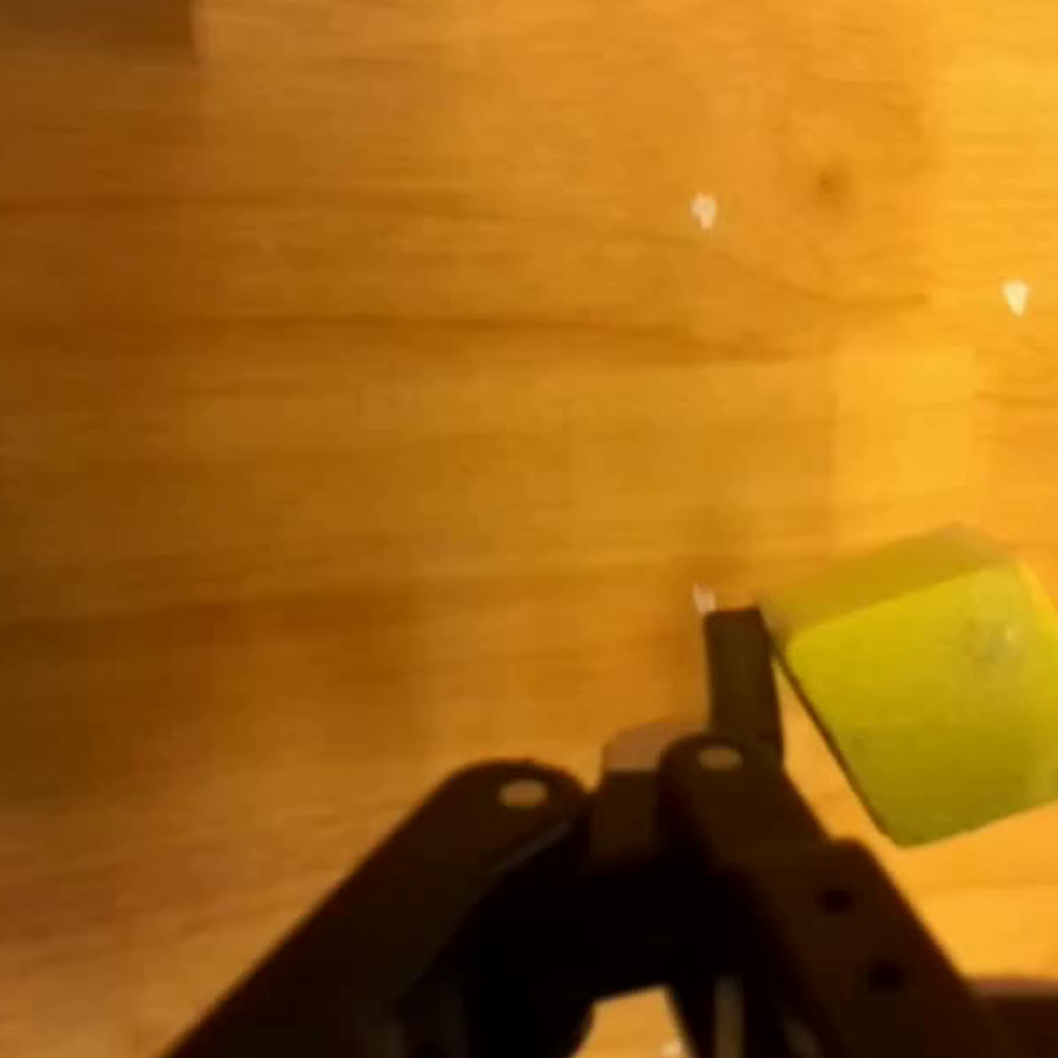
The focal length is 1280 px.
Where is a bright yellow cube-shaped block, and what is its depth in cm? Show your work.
Pixel: (945, 686)
Endpoints: (873, 551), (1011, 811)
Apparent size = sqrt((1011 - 873)^2 + (811 - 551)^2) = 294 px
Real size: about 3.7 cm
Distance = focal length * real size / apparent size = 1280 * 3.7 / 294 = 16.1 cm
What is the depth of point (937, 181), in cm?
24.2
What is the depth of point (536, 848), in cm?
10.9
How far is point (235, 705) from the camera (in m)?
0.22
